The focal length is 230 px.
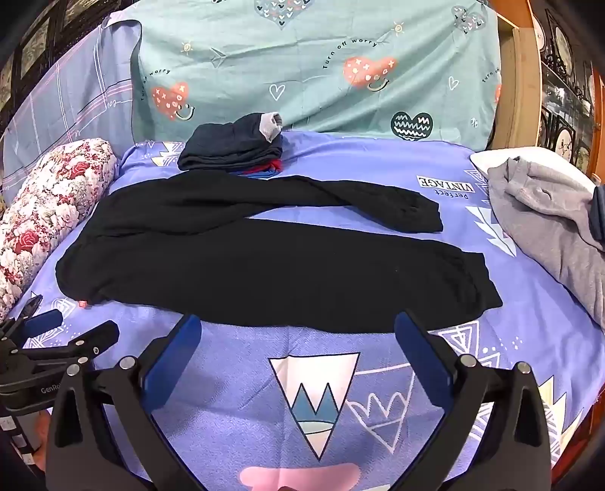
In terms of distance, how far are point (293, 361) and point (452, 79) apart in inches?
33.75

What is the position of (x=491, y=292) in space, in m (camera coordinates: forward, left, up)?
(0.239, -0.268, -0.064)

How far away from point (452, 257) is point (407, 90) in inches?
21.31

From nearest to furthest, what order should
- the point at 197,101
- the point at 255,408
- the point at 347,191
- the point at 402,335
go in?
the point at 402,335
the point at 255,408
the point at 347,191
the point at 197,101

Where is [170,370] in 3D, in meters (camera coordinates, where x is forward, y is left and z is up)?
(0.073, 0.051, -0.049)

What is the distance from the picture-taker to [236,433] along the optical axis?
0.485 ft

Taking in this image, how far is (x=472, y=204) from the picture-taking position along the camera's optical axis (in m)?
0.424

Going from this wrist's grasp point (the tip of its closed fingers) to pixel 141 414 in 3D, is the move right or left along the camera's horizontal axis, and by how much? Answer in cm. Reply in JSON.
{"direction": "left", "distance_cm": 4.5}

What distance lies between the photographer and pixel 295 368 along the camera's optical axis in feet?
0.669

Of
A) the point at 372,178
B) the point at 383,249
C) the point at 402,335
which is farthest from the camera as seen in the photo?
the point at 372,178

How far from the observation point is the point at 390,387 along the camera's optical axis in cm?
17.7

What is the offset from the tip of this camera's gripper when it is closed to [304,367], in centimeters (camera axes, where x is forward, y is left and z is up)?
(7.5, -0.4, -7.9)

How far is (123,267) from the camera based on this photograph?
0.962 ft

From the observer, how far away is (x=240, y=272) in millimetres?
301

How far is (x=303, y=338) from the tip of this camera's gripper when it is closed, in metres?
0.118

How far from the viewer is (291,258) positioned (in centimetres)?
31.5

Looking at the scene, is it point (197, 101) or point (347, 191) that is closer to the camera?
point (347, 191)

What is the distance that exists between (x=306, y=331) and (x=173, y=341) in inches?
6.94

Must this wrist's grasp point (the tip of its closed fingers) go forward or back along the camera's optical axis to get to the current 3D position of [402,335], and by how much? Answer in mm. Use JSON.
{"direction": "back", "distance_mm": 31}

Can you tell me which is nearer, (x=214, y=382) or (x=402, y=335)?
(x=402, y=335)

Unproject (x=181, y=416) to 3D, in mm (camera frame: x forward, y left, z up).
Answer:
(156, 111, -160)

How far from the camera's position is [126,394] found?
1.80 inches

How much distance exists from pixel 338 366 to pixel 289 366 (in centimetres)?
4.7

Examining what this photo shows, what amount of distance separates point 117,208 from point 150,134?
38.7 centimetres

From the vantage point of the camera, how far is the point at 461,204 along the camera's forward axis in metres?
0.423

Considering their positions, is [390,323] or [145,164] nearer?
[390,323]

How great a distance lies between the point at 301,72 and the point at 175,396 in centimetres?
72.1
